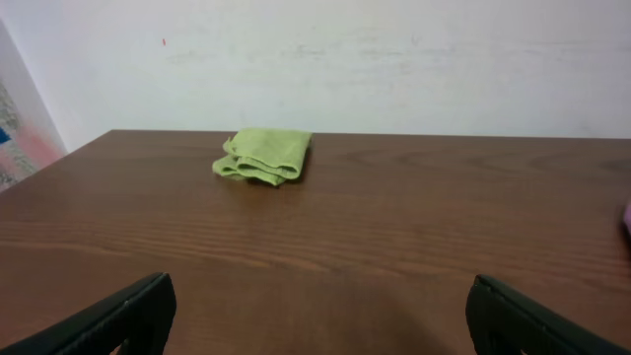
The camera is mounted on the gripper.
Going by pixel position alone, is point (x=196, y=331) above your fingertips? no
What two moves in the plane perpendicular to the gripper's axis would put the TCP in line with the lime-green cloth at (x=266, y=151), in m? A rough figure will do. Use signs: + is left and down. 0.08, 0.10
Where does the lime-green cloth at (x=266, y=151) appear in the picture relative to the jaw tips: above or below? above
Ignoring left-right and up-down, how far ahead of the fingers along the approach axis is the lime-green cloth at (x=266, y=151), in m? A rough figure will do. 0.38
